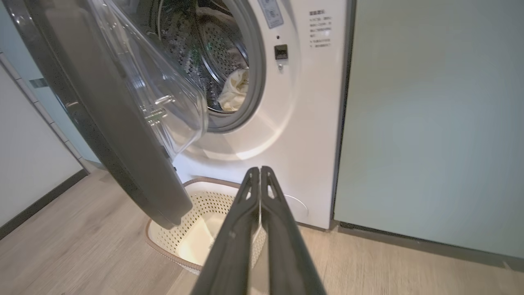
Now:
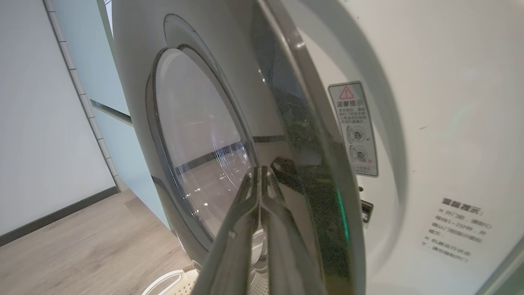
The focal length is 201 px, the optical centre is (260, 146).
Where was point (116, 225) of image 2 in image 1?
[100, 197]
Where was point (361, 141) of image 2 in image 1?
[269, 3]
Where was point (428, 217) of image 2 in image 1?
[307, 28]
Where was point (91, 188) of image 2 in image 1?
[59, 176]
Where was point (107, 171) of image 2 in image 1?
[69, 154]
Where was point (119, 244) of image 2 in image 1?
[111, 208]
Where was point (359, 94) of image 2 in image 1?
out of view
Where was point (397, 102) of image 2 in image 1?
out of view
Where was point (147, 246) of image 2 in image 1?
hidden
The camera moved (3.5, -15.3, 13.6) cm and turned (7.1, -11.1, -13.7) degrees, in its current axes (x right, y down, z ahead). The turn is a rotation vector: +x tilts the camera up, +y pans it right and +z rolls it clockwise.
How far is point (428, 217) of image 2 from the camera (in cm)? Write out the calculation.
In image 1: (307, 28)
Lens distortion: too large to triangulate
Estimated depth ≈ 13.3 cm
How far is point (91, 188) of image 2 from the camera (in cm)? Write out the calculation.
In image 1: (59, 176)
Lens distortion: too large to triangulate
Estimated depth ≈ 99.1 cm
